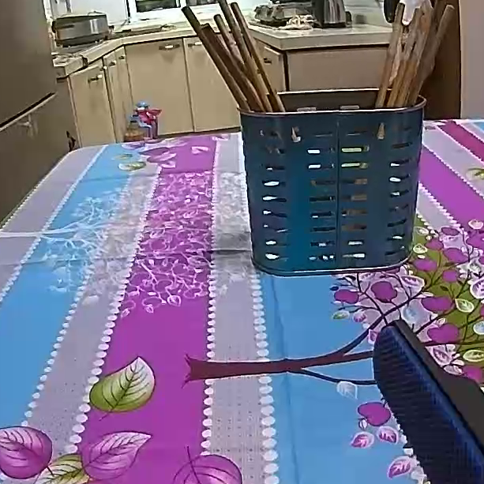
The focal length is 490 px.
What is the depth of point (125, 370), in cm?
32.2
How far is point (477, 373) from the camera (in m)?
0.26
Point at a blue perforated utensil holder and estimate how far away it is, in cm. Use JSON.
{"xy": [328, 168], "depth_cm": 36.6}
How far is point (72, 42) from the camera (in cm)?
297.1
